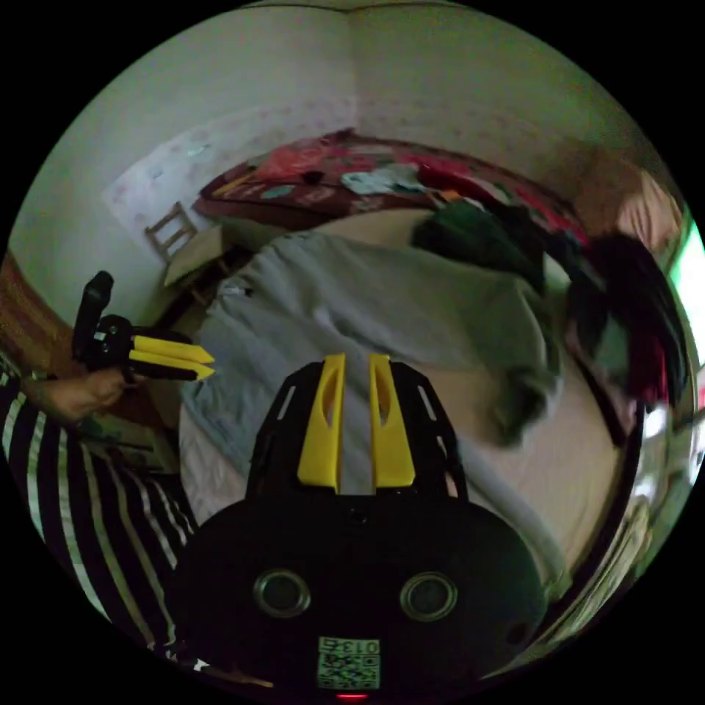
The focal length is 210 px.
What distance separates the surface at <189, 410> from the camera?
Answer: 410 millimeters
The surface at <210, 241>: less than 2500 millimeters from camera?
Answer: yes
What distance separates the surface at <348, 230> from the camera?
Answer: 622 millimeters
